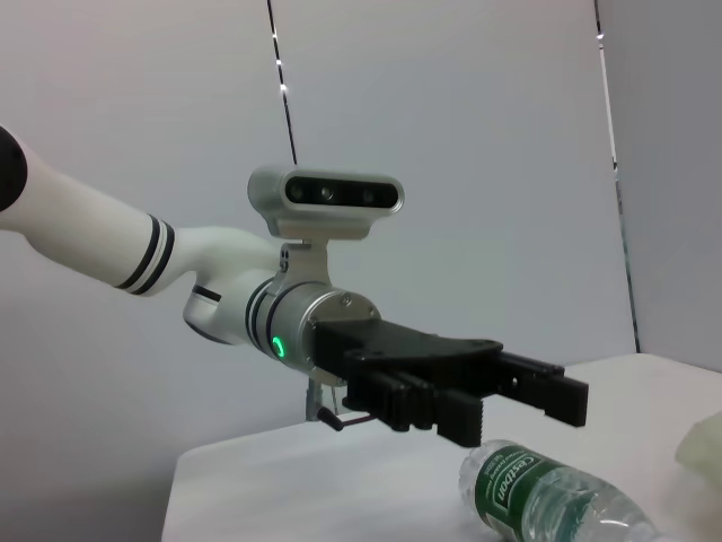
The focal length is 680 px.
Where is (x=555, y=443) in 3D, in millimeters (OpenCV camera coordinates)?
(175, 159, 642)

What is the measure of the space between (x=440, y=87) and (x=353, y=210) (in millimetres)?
484

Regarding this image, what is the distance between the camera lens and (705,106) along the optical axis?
726 mm

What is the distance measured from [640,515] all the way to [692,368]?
481 millimetres

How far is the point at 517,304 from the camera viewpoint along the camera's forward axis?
895mm

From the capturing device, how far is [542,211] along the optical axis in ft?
2.916

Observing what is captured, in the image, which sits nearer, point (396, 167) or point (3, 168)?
point (3, 168)

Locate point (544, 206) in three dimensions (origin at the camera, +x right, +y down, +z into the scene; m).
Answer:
(0.228, -0.087, 0.889)

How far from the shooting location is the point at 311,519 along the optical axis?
1.827ft

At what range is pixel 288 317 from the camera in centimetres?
41.1

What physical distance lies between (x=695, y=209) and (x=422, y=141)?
0.323 metres

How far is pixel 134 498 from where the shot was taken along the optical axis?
82.5 cm

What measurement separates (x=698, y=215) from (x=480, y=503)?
474 millimetres

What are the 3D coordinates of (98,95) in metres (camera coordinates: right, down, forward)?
(-0.307, -0.202, 0.784)

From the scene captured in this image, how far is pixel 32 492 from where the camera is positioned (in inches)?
31.64

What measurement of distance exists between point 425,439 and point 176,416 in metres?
0.315

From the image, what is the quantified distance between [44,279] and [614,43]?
29.13 inches

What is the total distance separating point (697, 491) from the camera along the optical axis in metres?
0.503

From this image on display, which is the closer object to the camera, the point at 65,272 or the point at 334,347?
the point at 334,347

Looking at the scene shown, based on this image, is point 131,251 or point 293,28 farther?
point 293,28

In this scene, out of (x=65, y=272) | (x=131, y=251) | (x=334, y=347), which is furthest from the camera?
(x=65, y=272)

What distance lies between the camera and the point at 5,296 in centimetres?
78.2

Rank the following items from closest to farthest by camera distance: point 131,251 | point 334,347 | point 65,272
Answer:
point 334,347
point 131,251
point 65,272
